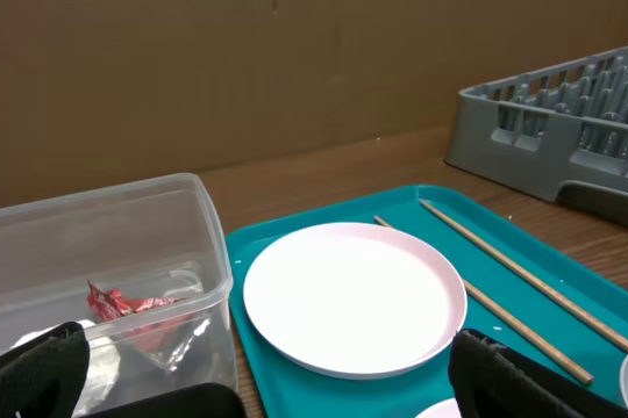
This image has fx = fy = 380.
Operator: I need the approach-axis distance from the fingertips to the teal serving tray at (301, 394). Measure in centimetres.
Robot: 11.2cm along the approach axis.
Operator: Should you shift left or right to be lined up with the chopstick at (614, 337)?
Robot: Easy: right.
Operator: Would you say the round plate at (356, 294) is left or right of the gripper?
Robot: Going by the photo, right.
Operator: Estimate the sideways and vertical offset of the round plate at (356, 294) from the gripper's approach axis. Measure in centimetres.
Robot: Move the gripper 7.9cm right and 14.6cm down.
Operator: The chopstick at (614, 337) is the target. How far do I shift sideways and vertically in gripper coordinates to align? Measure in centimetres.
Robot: It's 25.7cm right and 13.5cm down in the gripper's frame.
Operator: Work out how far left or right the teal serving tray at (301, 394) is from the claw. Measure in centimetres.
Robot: Close to 2.3cm right.
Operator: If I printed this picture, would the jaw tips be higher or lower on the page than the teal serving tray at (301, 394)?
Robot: In the picture, the jaw tips appear higher than the teal serving tray at (301, 394).
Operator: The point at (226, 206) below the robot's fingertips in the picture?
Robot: No.
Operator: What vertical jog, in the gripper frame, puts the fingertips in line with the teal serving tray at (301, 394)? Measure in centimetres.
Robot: It's 16.3cm down.
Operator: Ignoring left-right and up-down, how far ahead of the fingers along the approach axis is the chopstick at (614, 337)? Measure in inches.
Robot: The chopstick at (614, 337) is 5.5in ahead.
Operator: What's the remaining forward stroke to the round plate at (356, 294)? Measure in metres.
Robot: 0.203m or so.
